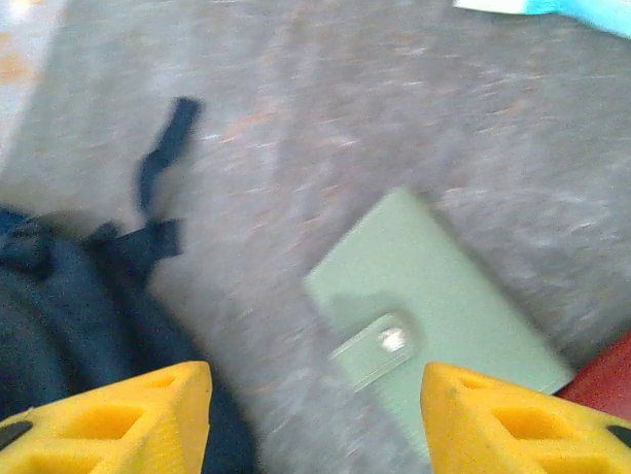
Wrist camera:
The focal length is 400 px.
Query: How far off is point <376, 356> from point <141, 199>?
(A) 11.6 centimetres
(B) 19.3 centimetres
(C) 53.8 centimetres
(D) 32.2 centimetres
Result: B
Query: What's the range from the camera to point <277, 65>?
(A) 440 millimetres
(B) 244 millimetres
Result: B
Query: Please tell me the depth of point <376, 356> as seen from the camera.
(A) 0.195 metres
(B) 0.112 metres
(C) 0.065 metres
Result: A
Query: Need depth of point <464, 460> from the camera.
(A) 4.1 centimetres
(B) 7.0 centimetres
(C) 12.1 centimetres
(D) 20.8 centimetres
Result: B
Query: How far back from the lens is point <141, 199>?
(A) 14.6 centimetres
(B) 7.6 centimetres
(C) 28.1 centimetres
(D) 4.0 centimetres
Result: C
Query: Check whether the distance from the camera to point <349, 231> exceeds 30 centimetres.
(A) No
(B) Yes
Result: A
